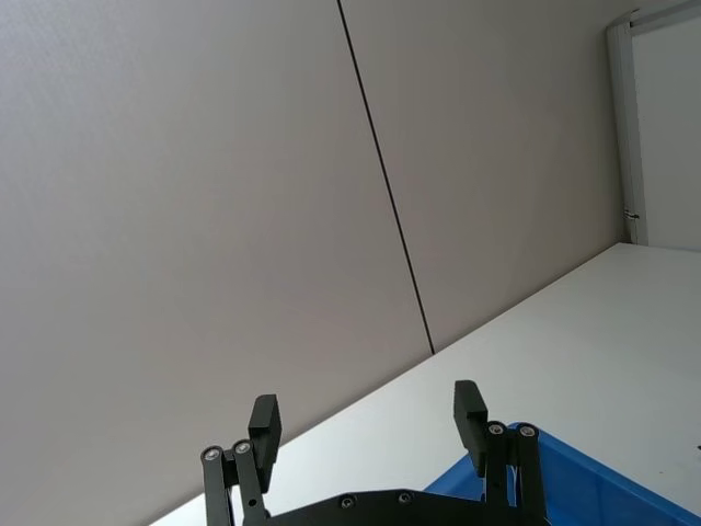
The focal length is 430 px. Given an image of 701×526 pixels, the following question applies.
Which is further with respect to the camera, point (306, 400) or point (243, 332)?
point (306, 400)

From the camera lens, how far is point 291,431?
1.728 feet

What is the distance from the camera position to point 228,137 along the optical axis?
447 mm

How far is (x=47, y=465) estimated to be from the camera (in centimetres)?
41.1

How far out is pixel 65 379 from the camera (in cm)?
40.9

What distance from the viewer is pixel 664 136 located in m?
0.631

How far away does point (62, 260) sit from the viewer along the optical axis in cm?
39.5

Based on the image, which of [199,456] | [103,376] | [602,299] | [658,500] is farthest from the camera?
[602,299]

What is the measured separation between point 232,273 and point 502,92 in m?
0.437

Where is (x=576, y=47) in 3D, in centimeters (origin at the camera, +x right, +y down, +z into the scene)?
(33.8, -31.5, 64.4)

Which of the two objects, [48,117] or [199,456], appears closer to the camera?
[48,117]

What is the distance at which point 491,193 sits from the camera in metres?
0.617

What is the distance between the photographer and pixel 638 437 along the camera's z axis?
15.17 inches

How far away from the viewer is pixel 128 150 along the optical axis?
40.7 centimetres

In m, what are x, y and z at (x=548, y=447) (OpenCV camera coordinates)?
(0.148, 0.144, 0.324)

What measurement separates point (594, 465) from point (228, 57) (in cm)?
47.5

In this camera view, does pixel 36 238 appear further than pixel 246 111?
No

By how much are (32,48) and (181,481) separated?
17.61 inches

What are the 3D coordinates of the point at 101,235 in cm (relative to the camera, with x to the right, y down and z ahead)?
(-23.8, -2.0, 40.7)

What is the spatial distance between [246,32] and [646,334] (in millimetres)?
567

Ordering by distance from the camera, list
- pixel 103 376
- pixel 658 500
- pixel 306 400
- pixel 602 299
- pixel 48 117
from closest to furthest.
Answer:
pixel 658 500 → pixel 48 117 → pixel 103 376 → pixel 306 400 → pixel 602 299

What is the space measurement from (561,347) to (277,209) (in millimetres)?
386

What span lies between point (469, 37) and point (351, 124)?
0.680 ft
